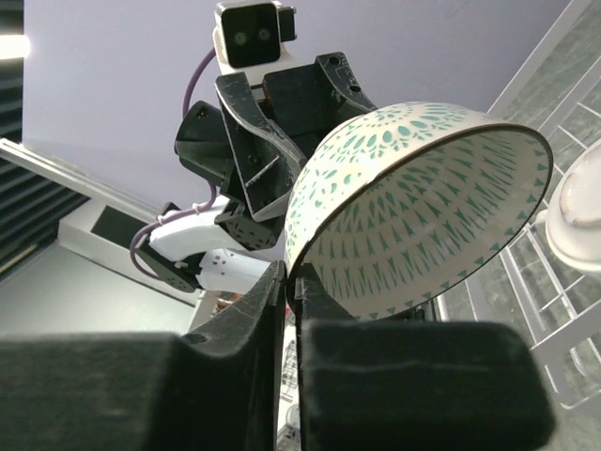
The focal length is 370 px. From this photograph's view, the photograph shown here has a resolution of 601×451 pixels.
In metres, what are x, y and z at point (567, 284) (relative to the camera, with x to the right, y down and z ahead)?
(0.234, 0.055, 0.329)

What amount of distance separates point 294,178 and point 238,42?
0.145 m

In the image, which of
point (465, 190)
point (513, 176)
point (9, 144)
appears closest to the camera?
point (513, 176)

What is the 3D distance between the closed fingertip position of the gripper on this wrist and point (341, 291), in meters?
0.047

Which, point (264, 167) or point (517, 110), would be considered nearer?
point (264, 167)

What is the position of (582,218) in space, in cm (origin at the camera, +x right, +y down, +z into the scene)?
(16.4, -0.3, 21.8)

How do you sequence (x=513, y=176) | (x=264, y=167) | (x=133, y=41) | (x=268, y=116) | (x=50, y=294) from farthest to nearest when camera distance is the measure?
(x=50, y=294) > (x=133, y=41) > (x=268, y=116) > (x=264, y=167) > (x=513, y=176)

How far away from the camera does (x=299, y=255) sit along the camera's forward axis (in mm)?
124

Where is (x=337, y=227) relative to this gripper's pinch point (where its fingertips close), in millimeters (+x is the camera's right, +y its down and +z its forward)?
(19, -14, 42)

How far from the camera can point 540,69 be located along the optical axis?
1.775 feet

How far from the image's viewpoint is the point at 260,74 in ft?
0.914

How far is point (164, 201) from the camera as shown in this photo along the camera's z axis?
89.5cm

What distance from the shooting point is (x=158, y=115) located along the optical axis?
77.1 cm

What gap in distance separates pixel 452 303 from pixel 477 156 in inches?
14.59

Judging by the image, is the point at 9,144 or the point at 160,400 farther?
the point at 9,144

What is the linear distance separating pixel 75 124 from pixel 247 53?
28.75 inches

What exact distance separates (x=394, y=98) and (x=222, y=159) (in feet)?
1.427

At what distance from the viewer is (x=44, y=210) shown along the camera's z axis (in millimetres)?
3350

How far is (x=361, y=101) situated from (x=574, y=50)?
42.8cm

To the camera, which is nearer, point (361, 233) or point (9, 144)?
point (361, 233)

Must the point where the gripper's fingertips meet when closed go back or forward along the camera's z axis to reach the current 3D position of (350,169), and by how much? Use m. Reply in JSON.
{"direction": "back", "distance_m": 0.029}

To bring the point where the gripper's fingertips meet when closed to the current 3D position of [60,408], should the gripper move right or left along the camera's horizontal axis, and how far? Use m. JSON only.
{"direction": "left", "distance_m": 0.017}

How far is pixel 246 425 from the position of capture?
0.200ft

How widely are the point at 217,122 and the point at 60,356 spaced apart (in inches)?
12.55

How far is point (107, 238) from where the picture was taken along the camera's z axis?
3.558 ft

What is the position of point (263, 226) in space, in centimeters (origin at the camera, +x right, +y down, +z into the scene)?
(-4.4, 0.4, 37.3)

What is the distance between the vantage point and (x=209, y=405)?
44mm
